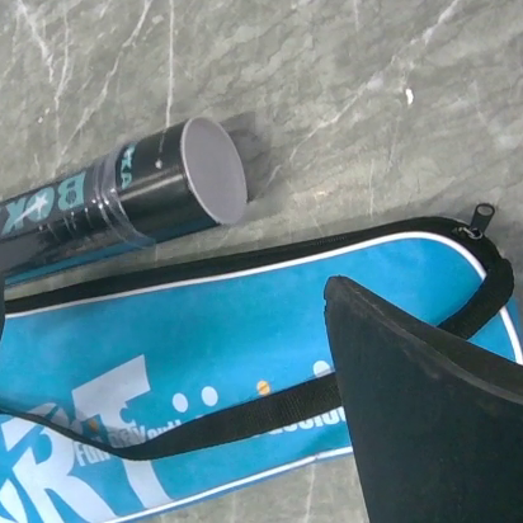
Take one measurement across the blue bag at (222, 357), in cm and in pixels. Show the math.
Real span ≈ 14.0 cm
Opposite edges: (203, 260), (247, 483)
Apparent span = sqrt((247 - 203)^2 + (483 - 260)^2) = 227 px
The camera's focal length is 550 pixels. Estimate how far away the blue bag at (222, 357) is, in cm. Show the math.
Distance from the camera = focal length * real span / apparent span = 550 * 14.0 / 227 = 33.9 cm
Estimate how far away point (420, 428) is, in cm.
8.8
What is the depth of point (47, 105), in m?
0.44
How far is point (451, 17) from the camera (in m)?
0.28
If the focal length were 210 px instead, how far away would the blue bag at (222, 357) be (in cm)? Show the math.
Distance from the camera = focal length * real span / apparent span = 210 * 14.0 / 227 = 13.0 cm
